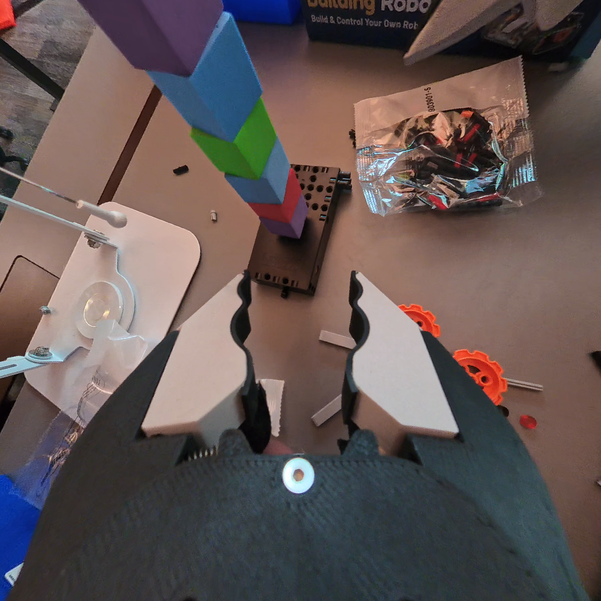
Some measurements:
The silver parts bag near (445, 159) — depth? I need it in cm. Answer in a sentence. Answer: The photo places the silver parts bag near (445, 159) at a depth of 19.9cm.
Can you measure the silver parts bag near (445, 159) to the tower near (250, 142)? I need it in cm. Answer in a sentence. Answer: A straight line from the silver parts bag near (445, 159) to the tower near (250, 142) would be 16.8cm long.
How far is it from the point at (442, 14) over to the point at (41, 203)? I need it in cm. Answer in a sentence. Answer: The real-world distance between the point at (442, 14) and the point at (41, 203) is approximately 46.1cm.
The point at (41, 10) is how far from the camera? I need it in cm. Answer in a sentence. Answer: Looking through the camera, the point at (41, 10) is about 177.9cm away.
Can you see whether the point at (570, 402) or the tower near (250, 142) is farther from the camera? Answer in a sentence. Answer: Comparing how far the point at (570, 402) and the tower near (250, 142) are from the camera, the farther is the point at (570, 402).
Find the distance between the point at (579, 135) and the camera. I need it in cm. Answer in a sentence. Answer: The point at (579, 135) lies at roughly 18.4cm from the camera.
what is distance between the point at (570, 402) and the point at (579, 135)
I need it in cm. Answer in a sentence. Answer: Measured in 3D, the distance from the point at (570, 402) to the point at (579, 135) is 19.0cm.
